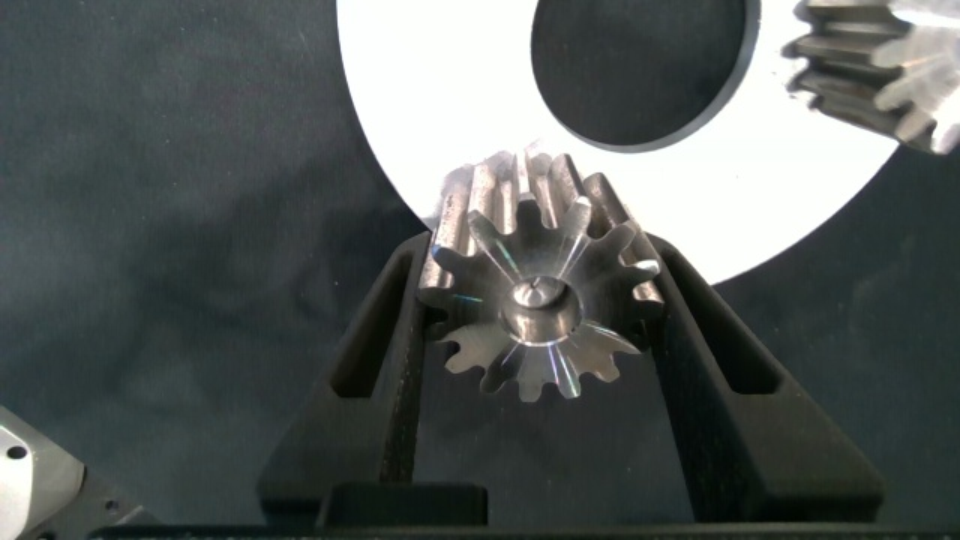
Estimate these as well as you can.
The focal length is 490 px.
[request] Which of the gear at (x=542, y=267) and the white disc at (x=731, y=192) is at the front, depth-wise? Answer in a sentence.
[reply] Between the gear at (x=542, y=267) and the white disc at (x=731, y=192), the lens is nearest to the gear.
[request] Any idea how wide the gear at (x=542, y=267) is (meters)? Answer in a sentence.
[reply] For the gear at (x=542, y=267), the width is 0.047 meters.
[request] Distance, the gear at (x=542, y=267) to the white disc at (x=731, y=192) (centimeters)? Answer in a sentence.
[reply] In the real scene, the gear at (x=542, y=267) and the white disc at (x=731, y=192) are separated by 6.2 centimeters, point to point.
